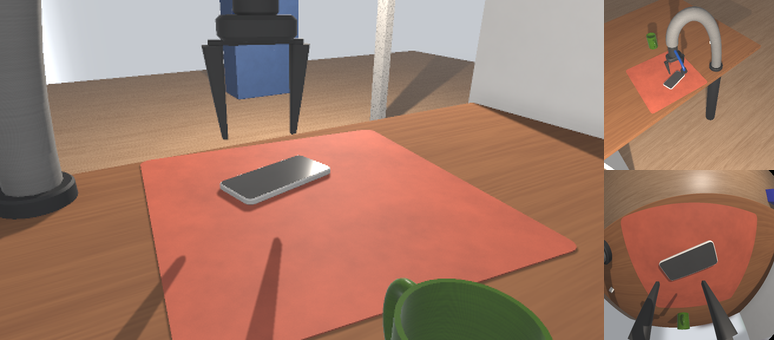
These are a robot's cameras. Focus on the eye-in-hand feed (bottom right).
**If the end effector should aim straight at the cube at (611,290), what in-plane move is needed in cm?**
That's 37 cm to the left and 17 cm down.

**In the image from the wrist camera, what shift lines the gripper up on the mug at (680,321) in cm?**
Translate 0 cm to the right and 34 cm down.

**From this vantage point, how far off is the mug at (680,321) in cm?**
Estimated at 30 cm.

